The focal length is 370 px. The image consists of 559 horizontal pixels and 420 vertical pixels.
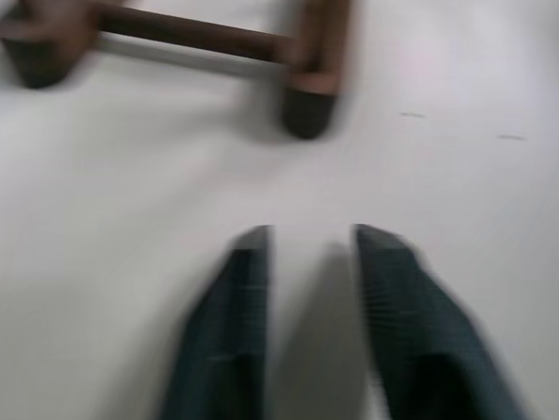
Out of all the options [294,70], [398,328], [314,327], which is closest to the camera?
[398,328]

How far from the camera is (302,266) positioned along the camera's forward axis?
10.3 cm

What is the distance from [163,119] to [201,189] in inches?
1.28

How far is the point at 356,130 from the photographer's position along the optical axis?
135 mm

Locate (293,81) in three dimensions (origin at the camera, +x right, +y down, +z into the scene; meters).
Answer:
(0.004, -0.040, 0.117)

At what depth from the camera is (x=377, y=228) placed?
0.303 ft

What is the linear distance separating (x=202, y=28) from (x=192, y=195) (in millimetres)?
67

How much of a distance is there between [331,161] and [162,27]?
0.262ft

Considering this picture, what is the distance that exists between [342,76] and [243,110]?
0.04 meters

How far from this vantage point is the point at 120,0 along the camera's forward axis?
14.8cm

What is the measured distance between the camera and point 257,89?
0.14 m

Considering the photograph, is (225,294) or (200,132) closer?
(225,294)

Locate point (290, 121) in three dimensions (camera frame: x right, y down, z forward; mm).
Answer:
(4, -30, 127)

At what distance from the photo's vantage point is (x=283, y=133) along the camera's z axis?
130 millimetres

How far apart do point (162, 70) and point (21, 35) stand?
45 mm

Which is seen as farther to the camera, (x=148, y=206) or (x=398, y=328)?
(x=148, y=206)

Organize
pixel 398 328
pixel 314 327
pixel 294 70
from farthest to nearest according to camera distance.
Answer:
pixel 294 70 > pixel 314 327 > pixel 398 328

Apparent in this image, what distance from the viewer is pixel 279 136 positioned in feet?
0.42

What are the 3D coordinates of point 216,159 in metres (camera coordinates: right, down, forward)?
(-0.020, -0.016, 0.120)

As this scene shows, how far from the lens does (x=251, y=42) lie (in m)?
0.14

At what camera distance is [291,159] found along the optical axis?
0.407 feet

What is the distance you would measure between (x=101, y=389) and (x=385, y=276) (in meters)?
0.06

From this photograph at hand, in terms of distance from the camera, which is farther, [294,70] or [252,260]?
[294,70]
